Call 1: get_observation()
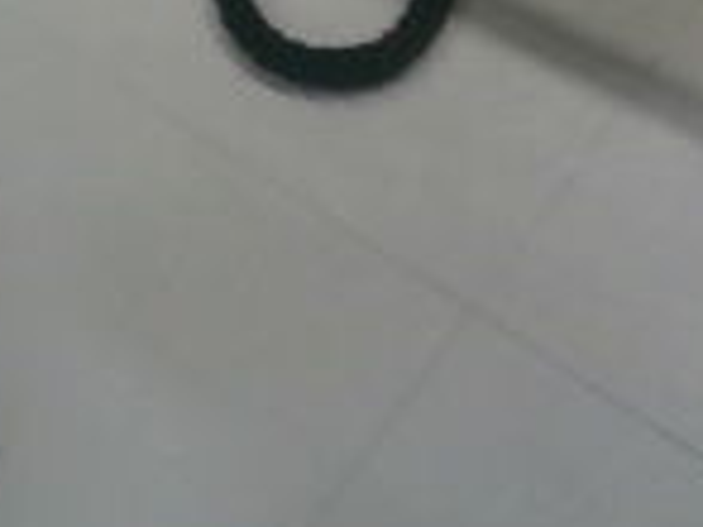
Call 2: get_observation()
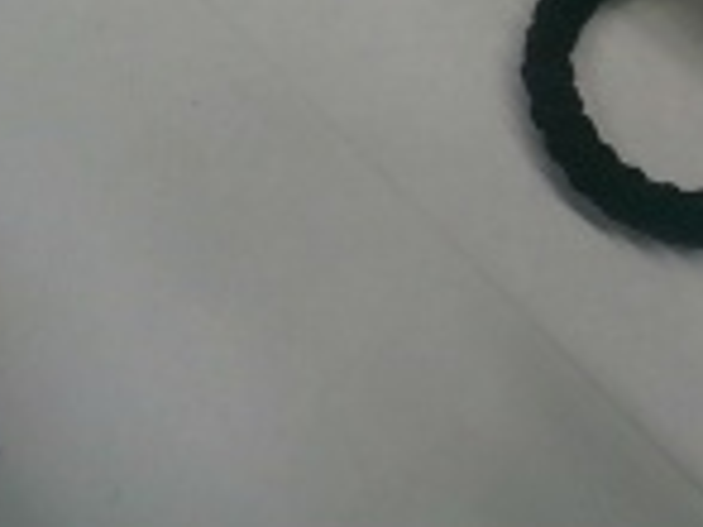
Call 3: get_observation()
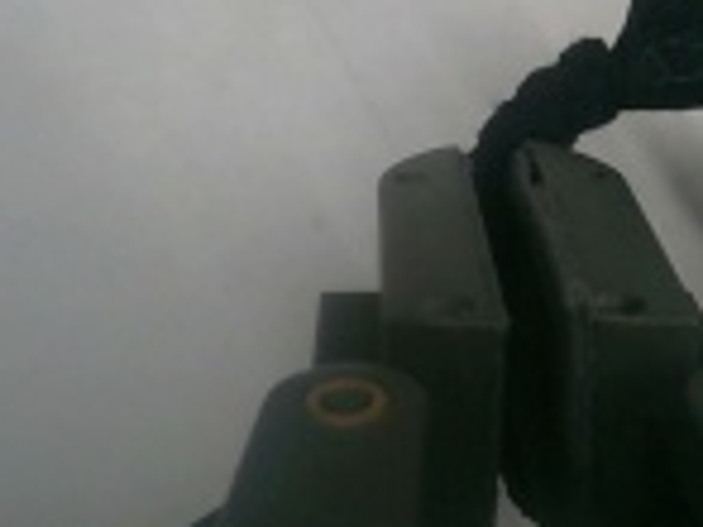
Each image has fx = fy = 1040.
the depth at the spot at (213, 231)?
5.8 inches
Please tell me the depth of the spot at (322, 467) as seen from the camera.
2.7 inches
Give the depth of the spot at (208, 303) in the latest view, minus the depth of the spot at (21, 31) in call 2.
-1.8 inches
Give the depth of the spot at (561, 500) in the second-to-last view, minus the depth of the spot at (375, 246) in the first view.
-2.1 inches
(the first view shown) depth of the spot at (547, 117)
8.5 inches
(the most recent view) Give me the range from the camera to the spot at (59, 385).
5.7 inches
